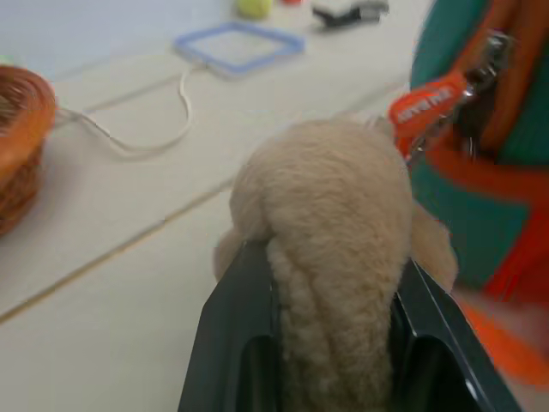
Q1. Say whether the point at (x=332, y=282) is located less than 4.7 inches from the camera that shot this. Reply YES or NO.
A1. YES

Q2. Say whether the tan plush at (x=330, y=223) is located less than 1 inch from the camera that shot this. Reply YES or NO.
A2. NO

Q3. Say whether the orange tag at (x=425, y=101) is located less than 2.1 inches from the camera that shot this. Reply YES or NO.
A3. NO

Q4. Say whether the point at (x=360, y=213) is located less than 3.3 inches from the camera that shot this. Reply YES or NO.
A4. YES

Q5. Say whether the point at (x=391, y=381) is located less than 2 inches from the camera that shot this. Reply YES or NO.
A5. NO

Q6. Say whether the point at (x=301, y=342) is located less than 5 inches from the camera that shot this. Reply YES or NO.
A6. YES

